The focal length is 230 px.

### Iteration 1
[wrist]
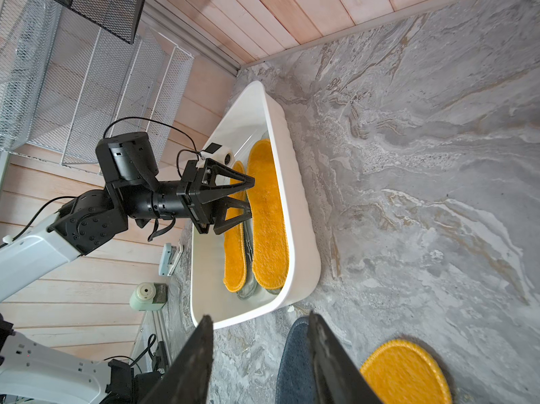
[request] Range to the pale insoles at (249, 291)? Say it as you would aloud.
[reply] three hundred fifty-eight millimetres

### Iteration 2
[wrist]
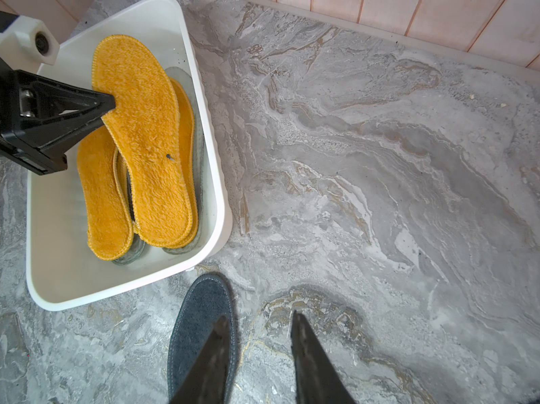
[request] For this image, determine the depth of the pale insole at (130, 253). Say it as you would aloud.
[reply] two hundred ninety-six millimetres
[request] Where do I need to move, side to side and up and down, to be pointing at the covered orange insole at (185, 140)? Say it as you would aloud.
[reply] left by ninety-nine millimetres, then up by twenty-three millimetres
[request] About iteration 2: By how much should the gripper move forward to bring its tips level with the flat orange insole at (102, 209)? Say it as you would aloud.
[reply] one hundred ninety-four millimetres
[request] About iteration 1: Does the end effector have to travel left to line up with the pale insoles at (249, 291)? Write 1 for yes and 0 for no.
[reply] 1
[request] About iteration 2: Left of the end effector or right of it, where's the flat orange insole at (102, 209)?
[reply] left
